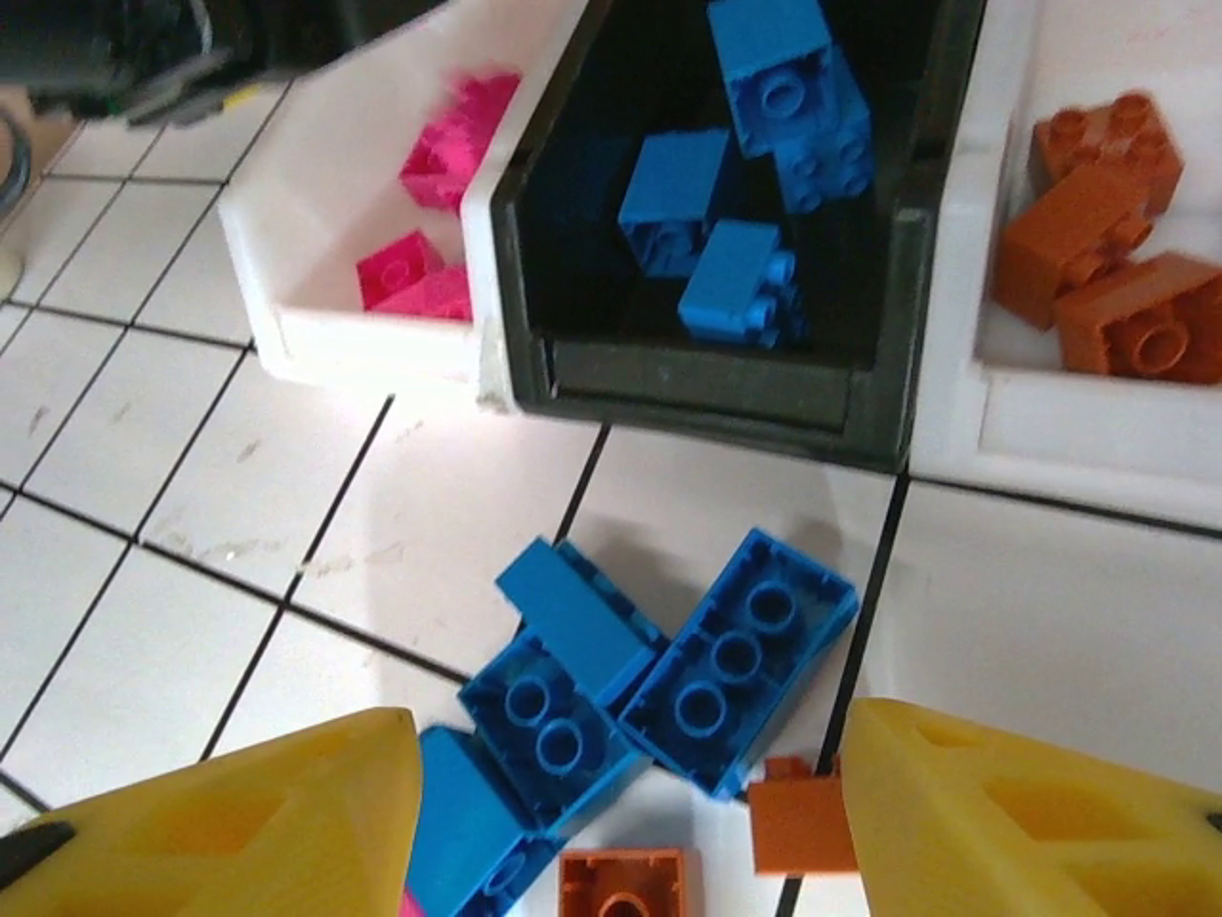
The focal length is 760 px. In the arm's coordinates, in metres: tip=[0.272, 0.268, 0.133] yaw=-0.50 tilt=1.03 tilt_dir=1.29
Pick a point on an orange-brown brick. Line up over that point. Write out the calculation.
Orange-brown brick: pixel (799, 822)
Where the gripper would land: (767, 814)
Offset right in the picture ≈ 0.007 m
Offset up in the picture ≈ -0.002 m
Picture right, in the arm's axes = (cos(yaw), sin(yaw)) = (cos(-0.50), sin(-0.50)) = (0.878, -0.479)
Picture up, in the arm's axes = (-sin(yaw), cos(yaw)) = (0.479, 0.878)
Move = offset right × picture right + offset up × picture up = 0.007 × (0.878, -0.479) + (-0.002) × (0.479, 0.878) = (0.005, -0.005) m
Goal = tip + move = (0.272, 0.268) + (0.005, -0.005) = (0.277, 0.263) m
Distance to move = √(0.005² + (-0.005)²) = 0.007 m
Lined up before the move (within 0.02 m)? 0.007 < 0.02, so yes
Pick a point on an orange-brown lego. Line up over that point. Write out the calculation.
Orange-brown lego: pixel (1083, 228)
Where the gripper would land: (767, 814)
Offset right in the picture ≈ 0.101 m
Offset up in the picture ≈ 0.135 m
Picture right, in the arm's axes = (cos(yaw), sin(yaw)) = (cos(-0.50), sin(-0.50)) = (0.878, -0.479)
Picture up, in the arm's axes = (-sin(yaw), cos(yaw)) = (0.479, 0.878)
Move = offset right × picture right + offset up × picture up = 0.101 × (0.878, -0.479) + 0.135 × (0.479, 0.878) = (0.153, 0.070) m
Goal = tip + move = (0.272, 0.268) + (0.153, 0.070) = (0.425, 0.338) m
Distance to move = √(0.153² + 0.070²) = 0.168 m
Lined up before the move (within 0.02 m)? 0.168 ≥ 0.02, so no
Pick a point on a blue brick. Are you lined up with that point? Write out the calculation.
Blue brick: pixel (749, 650)
Where the gripper would land: (767, 814)
Offset right in the picture ≈ -0.002 m
Offset up in the picture ≈ 0.040 m
Picture right, in the arm's axes = (cos(yaw), sin(yaw)) = (cos(-0.50), sin(-0.50)) = (0.878, -0.479)
Picture up, in the arm's axes = (-sin(yaw), cos(yaw)) = (0.479, 0.878)
Move = offset right × picture right + offset up × picture up = -0.002 × (0.878, -0.479) + 0.040 × (0.479, 0.878) = (0.017, 0.036) m
Goal = tip + move = (0.272, 0.268) + (0.017, 0.036) = (0.289, 0.304) m
Distance to move = √(0.017² + 0.036²) = 0.040 m
Lined up (within 0.02 m)? 0.040 ≥ 0.02, so no
